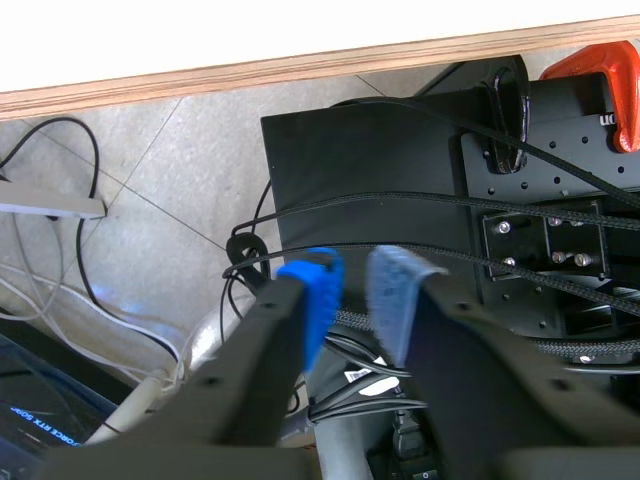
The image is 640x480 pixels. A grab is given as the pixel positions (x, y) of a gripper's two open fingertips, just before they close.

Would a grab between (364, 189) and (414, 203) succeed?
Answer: No

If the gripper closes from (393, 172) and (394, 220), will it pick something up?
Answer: Yes

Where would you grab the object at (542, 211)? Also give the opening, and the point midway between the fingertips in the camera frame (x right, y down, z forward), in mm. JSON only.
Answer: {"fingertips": [[413, 180], [416, 215]], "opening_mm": 27, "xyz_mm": [73, -40, 315]}

